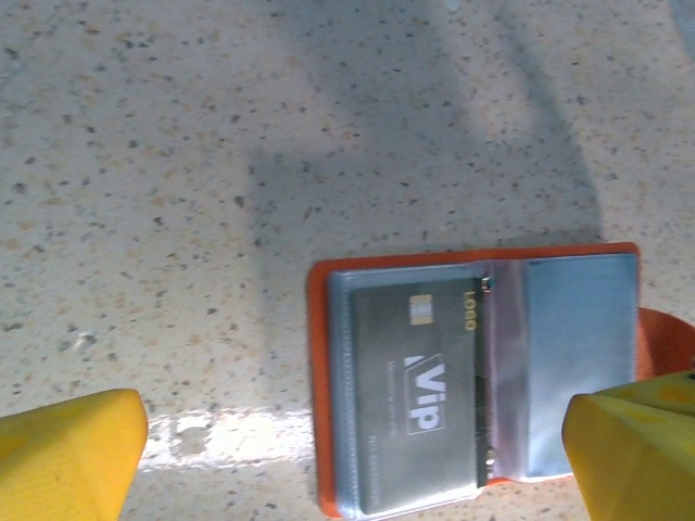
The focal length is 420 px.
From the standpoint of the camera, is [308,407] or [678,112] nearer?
[308,407]

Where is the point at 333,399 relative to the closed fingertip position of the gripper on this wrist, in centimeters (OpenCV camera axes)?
(-0.6, 1.8, 6.6)

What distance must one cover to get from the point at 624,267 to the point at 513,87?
9.3 cm

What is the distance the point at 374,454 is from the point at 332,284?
65 mm

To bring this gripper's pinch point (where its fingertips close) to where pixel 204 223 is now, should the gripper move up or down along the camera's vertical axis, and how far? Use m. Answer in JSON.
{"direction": "up", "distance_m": 0.047}

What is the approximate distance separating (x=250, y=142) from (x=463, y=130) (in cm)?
8.6

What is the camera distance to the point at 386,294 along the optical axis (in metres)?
0.15

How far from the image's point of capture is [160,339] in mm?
145

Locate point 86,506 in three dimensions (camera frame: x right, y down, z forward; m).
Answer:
(-0.047, 0.044, 0.075)

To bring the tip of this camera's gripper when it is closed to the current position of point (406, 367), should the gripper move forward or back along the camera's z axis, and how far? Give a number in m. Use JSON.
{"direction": "forward", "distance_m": 0.064}

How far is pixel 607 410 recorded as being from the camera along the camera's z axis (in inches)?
3.12

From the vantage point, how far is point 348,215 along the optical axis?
0.530 feet

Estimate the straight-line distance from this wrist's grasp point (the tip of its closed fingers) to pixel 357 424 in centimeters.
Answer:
6.7

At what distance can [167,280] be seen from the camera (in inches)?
5.71

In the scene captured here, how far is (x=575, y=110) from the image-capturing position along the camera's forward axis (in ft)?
0.62

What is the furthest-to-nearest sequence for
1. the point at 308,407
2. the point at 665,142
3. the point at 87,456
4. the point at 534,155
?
the point at 665,142
the point at 534,155
the point at 308,407
the point at 87,456

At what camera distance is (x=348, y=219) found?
6.36 inches

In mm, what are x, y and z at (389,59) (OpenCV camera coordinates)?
(16, -78, 163)

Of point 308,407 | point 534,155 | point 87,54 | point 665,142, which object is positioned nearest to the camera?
point 87,54

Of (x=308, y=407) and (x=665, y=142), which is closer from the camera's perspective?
(x=308, y=407)

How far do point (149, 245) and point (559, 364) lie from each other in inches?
6.62

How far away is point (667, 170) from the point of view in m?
0.20

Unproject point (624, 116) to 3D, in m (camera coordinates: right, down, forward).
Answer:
(0.130, -0.067, 0.196)

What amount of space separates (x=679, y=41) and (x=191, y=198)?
9.29 inches

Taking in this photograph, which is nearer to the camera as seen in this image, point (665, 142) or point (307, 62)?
point (307, 62)

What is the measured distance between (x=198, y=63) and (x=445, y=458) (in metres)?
0.17

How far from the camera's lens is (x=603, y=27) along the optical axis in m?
0.19
